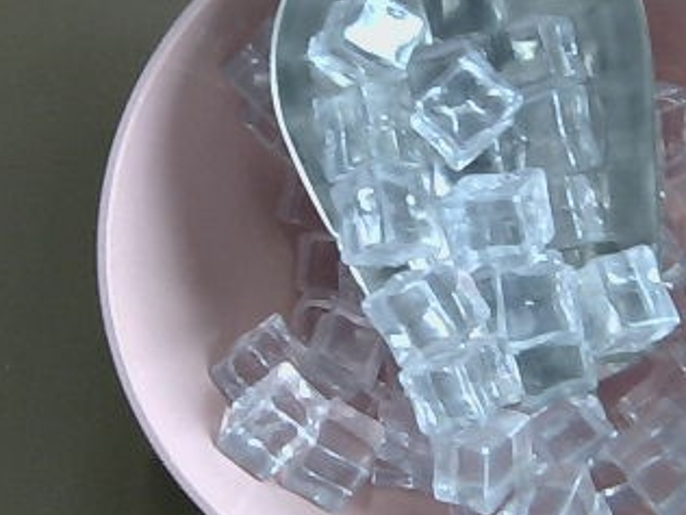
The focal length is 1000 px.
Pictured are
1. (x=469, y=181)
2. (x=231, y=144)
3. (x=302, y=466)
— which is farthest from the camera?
(x=231, y=144)

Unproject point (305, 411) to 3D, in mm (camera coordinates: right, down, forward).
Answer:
(-11, 45, 293)

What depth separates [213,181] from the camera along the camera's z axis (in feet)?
1.04

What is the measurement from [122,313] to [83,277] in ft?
0.34

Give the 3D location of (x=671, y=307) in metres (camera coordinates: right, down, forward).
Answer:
(0.086, 0.013, 0.258)

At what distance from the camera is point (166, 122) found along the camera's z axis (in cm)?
28.4

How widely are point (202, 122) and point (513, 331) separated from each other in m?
0.11

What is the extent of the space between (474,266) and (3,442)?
0.20 meters

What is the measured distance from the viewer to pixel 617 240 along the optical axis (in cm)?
26.6

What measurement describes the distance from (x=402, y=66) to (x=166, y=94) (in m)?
0.07

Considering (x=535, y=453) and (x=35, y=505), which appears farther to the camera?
(x=35, y=505)

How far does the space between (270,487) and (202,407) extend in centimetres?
3.0

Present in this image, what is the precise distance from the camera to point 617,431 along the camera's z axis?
0.28 m

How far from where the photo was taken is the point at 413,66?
27.0 centimetres

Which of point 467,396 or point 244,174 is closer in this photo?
point 467,396

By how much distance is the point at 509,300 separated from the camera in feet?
0.86

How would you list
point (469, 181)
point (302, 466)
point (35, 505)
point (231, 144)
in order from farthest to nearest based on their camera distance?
point (35, 505) → point (231, 144) → point (302, 466) → point (469, 181)

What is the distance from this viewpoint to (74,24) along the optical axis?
378 millimetres

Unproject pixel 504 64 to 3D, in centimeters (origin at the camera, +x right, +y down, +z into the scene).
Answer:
(4.3, -5.2, 26.6)

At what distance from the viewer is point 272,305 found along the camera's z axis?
337 mm

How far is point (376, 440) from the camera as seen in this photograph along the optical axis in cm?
30.0

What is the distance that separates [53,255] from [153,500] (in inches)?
3.75
